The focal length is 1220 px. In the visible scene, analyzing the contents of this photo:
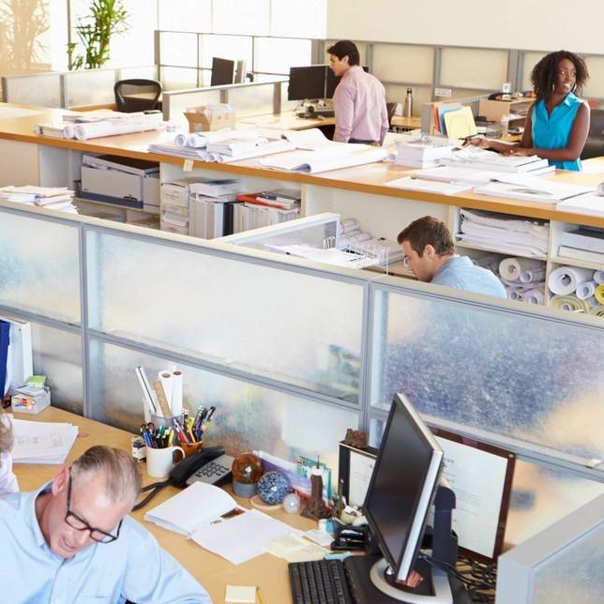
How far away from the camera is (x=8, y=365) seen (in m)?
3.75

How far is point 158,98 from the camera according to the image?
30.9 ft

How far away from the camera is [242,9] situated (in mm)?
14120

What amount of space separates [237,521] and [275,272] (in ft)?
2.11

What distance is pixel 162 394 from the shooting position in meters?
3.36

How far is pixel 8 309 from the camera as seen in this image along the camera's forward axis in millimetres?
3859

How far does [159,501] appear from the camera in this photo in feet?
10.3

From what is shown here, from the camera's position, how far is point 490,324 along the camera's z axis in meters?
2.77

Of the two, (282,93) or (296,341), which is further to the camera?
(282,93)

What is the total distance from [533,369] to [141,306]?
1.25 metres

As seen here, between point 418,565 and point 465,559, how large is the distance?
0.59ft

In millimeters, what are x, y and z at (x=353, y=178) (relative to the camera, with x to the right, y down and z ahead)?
(247, -604, 6068)

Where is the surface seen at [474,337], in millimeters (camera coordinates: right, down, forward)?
(387, 80, 2804)

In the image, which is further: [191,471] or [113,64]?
[113,64]

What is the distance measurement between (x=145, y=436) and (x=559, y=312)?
1.21 m

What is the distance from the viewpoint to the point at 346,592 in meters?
2.67

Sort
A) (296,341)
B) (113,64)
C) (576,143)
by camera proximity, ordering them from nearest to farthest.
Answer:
(296,341) < (576,143) < (113,64)

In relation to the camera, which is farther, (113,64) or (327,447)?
(113,64)

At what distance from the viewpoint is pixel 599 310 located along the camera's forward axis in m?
5.66

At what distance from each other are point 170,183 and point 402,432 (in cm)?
417

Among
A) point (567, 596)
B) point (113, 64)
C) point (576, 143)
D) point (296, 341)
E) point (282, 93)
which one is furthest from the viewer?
point (113, 64)

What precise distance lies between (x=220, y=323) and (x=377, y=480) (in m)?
0.77

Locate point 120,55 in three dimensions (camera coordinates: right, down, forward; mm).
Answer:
(-2022, -2741, 13605)
